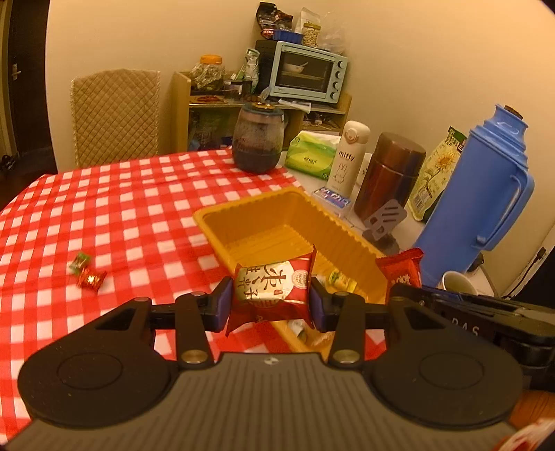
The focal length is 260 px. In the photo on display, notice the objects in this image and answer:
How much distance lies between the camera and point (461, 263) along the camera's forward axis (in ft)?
1.186

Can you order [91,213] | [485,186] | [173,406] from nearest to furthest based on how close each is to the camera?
[173,406]
[485,186]
[91,213]

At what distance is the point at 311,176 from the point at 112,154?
932mm

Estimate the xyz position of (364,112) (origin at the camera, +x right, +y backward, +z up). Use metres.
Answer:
(0.509, -1.248, 0.571)

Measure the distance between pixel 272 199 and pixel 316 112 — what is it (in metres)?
1.086

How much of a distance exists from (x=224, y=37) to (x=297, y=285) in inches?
57.50

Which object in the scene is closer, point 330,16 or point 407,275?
point 407,275

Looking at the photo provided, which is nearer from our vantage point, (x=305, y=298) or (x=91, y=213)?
(x=305, y=298)

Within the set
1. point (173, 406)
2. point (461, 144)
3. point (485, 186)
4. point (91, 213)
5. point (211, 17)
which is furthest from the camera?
point (211, 17)

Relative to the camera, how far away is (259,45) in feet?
3.797

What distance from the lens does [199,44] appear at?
1110 mm

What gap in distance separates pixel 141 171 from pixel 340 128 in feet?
3.880

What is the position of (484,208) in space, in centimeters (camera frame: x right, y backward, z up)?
(33.3, -30.1, 1.7)

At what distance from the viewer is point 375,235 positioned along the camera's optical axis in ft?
1.513

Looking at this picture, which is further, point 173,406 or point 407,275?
point 407,275

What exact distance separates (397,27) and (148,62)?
1.247m

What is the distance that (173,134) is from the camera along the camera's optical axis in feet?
4.165

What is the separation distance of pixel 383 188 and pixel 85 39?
4.737ft

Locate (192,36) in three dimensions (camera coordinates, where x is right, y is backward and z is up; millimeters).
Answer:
(-404, -1064, 956)

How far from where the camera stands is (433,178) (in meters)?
0.591

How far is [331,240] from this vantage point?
43.0 cm

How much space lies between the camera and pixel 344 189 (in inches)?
23.93

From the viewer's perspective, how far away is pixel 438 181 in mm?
565
